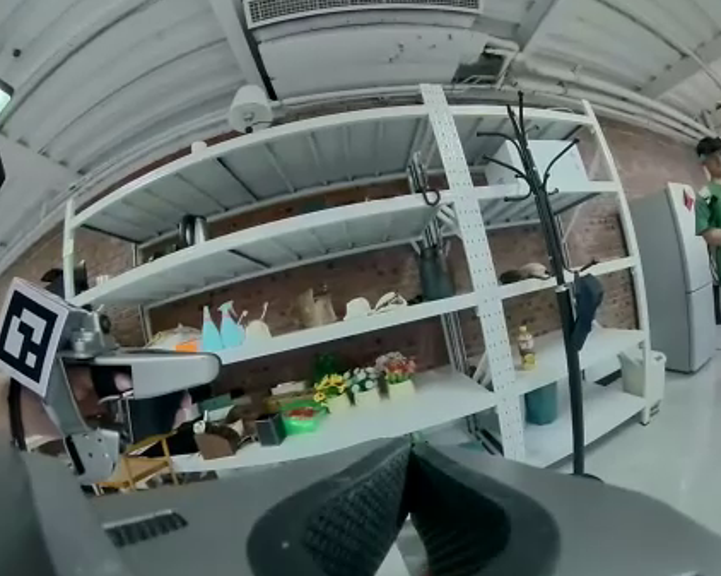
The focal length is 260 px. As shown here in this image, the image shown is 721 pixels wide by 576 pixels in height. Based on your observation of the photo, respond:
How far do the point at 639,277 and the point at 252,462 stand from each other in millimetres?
2075

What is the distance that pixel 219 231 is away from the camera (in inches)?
65.03

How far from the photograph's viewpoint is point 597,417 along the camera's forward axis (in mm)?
922

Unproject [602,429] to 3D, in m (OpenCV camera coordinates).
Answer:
(1.201, 0.713, 0.827)

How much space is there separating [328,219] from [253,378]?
1.181 m

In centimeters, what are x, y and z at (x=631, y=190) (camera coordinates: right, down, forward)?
(251.0, -104.6, 159.0)

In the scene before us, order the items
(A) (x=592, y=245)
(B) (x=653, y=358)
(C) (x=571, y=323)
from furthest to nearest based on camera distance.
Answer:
(A) (x=592, y=245)
(B) (x=653, y=358)
(C) (x=571, y=323)

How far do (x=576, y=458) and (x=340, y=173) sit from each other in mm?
1886

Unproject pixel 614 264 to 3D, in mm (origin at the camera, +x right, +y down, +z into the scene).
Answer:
(1232, -156, 901)

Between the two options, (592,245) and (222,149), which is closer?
(222,149)

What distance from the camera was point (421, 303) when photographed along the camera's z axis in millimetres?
1022

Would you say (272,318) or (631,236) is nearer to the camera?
(631,236)

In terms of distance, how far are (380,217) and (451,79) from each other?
56.22 inches

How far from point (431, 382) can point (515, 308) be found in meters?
0.829

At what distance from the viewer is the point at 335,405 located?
1172 millimetres

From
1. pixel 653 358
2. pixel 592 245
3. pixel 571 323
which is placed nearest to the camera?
pixel 571 323

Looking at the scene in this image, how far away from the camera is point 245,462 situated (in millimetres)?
899

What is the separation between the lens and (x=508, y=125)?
42.79 inches

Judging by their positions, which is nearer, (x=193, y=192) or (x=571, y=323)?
(x=571, y=323)

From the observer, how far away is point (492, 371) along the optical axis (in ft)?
2.911

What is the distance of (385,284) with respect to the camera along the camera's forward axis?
159.4 cm

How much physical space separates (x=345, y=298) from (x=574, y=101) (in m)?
2.509

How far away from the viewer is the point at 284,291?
161.4 cm
